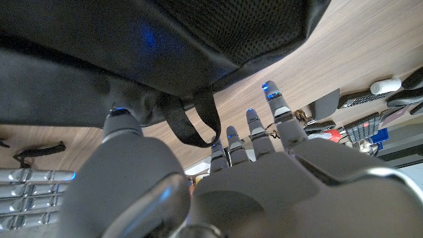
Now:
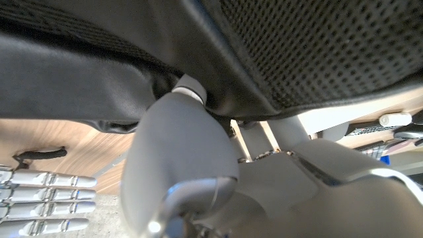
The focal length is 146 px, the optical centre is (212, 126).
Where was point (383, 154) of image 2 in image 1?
[379, 126]
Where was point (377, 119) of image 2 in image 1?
[368, 89]
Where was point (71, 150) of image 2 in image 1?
[69, 145]
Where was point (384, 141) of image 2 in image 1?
[379, 112]
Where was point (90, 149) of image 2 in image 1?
[87, 143]
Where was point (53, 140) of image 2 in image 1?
[50, 135]
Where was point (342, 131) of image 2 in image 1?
[333, 103]
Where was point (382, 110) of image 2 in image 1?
[371, 78]
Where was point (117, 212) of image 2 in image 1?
hidden
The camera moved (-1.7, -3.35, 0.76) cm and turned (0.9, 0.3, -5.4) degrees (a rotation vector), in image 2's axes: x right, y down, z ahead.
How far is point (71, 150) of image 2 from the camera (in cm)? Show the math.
Match in image 1: (69, 145)
Lens distortion: small
Corrected for the turn = (69, 145) rotated by (-0.9, -0.3, 5.4) degrees = (66, 134)
Disparity in y = 134 − 150 = -16 px
Pixels from centre = 134 − 126 = 8 px
Depth = (focal length × move down − pixels from centre × move ahead) ÷ disparity = (146 × (-3.35) − 8 × 0.76) ÷ (-16) = (-489.1 − 6.08) ÷ (-16) = -495.18 ÷ (-16) = 30.9 cm
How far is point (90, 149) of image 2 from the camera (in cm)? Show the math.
Match in image 1: (87, 143)
Lens distortion: small
Corrected for the turn = (87, 143) rotated by (-0.9, -0.3, 5.4) degrees = (84, 133)
Disparity in y = 133 − 149 = -16 px
Pixels from centre = 133 − 126 = 7 px
Depth = (focal length × move down − pixels from centre × move ahead) ÷ disparity = (146 × (-3.35) − 7 × 0.76) ÷ (-16) = (-489.1 − 5.32) ÷ (-16) = -494.42 ÷ (-16) = 30.9 cm
